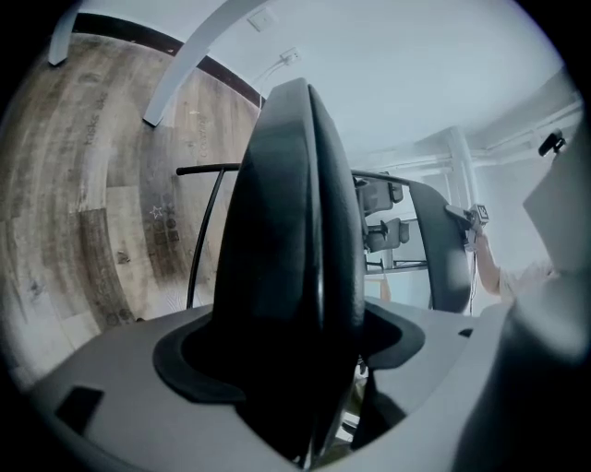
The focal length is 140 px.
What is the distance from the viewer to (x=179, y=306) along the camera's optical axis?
0.31m

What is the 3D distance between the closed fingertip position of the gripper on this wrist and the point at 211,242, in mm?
447

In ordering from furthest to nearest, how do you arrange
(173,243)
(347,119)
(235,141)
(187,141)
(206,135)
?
(347,119), (235,141), (206,135), (187,141), (173,243)

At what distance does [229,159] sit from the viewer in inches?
21.47

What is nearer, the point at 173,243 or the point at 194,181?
the point at 173,243

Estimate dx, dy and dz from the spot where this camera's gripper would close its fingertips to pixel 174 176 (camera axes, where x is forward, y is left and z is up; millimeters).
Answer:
(226, 381, 231)

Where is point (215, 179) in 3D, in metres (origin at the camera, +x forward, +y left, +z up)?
(0.478, 0.303, 0.210)

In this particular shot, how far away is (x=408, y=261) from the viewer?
2.14 m

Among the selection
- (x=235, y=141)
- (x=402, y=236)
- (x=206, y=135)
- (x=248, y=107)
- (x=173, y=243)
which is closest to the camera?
(x=173, y=243)

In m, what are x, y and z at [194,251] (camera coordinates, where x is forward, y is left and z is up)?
(0.383, 0.314, -0.057)

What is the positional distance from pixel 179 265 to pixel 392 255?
3003 mm

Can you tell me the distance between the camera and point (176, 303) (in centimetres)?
30.4

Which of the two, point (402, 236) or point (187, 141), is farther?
point (402, 236)

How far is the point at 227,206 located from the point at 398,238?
2.23 m

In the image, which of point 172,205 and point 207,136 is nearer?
point 172,205

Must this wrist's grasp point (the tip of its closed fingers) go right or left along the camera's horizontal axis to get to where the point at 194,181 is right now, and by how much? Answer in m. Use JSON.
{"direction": "left", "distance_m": 0.347}

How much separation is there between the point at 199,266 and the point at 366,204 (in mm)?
1846

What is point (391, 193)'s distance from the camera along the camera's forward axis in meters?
1.62

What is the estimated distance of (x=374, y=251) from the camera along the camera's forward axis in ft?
6.42

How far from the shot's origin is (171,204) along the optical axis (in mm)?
329

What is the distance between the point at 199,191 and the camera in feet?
1.36

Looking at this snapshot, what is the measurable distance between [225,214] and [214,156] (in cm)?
24.6

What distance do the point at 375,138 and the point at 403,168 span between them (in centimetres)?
58.8

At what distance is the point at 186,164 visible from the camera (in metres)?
0.37

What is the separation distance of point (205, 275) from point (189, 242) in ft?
0.39

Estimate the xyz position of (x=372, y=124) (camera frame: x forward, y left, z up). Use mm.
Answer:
(1119, -821, 1137)
